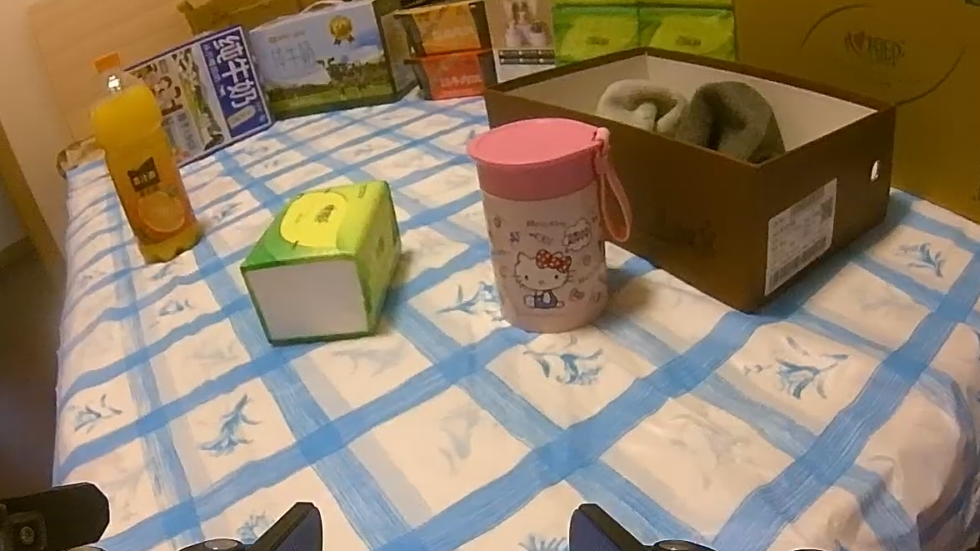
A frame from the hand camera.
Would it be incorrect to say the orange juice bottle at 125,115 sits farther from the lens than the pink-lidded cup?
No
Does moving the green tissue box at 320,269 to the image centre require decreasing its x-coordinate?
No
As the camera sees it, on which side, left or right, is the pink-lidded cup free to be touched without a sideways swipe also catching the orange juice bottle at 125,115?
Right
If your gaze crosses the photo side to side and lands on the pink-lidded cup later than the orange juice bottle at 125,115, which edge is it heading toward, right or left?
Right
Is it correct to say that the pink-lidded cup sits nearer to the camera than the orange juice bottle at 125,115?
Yes
Which side edge of the image, right or left, would the green tissue box at 320,269 reach if pushed sideways along the longest route out?
Right
